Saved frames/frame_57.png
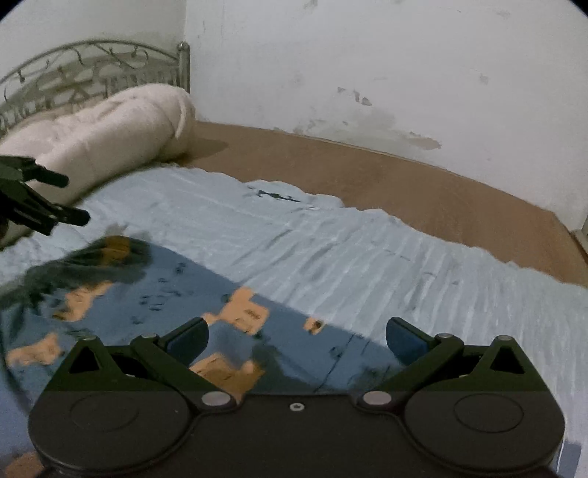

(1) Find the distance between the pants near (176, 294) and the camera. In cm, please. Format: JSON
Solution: {"estimate_cm": 25.4}
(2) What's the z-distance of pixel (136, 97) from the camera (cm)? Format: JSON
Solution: {"estimate_cm": 65.4}
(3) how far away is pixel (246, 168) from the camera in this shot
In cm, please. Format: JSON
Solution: {"estimate_cm": 79.1}
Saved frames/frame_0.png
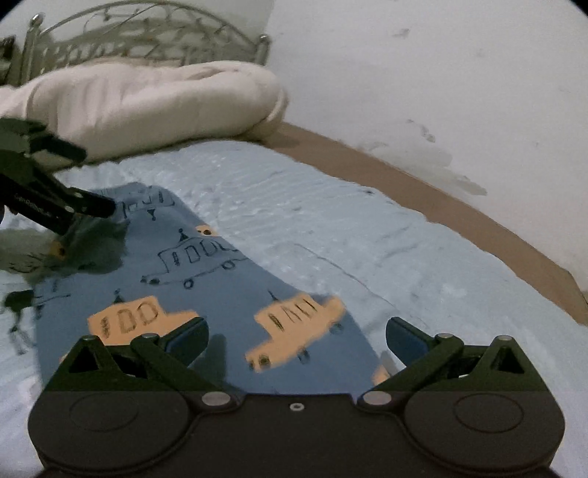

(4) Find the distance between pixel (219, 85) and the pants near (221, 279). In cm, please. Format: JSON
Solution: {"estimate_cm": 61.5}
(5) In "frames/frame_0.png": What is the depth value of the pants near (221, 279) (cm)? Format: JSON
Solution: {"estimate_cm": 21.2}
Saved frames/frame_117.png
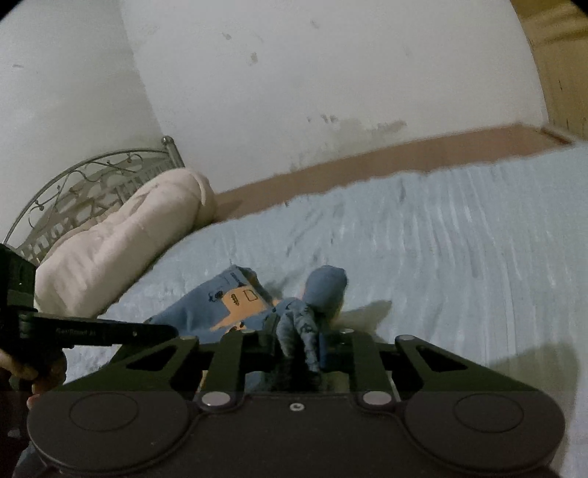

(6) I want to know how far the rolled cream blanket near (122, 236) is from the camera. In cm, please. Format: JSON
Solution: {"estimate_cm": 67.0}
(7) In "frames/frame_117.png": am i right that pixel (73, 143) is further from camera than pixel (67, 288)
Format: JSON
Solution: {"estimate": true}
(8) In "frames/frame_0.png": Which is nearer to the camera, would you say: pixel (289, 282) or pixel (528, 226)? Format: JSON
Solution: {"estimate": "pixel (289, 282)"}
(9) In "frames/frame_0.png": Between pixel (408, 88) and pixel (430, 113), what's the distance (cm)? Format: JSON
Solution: {"estimate_cm": 16.9}
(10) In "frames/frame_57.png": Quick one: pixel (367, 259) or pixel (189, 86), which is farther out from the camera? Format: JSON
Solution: {"estimate": "pixel (189, 86)"}
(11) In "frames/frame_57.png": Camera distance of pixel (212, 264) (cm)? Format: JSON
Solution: {"estimate_cm": 32.1}
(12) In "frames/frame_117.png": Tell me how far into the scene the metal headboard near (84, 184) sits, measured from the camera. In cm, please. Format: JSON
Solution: {"estimate_cm": 128.9}
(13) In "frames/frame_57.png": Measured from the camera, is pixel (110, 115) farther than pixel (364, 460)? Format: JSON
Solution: {"estimate": true}
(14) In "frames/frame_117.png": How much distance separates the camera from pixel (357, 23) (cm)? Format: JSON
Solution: {"estimate_cm": 92.6}
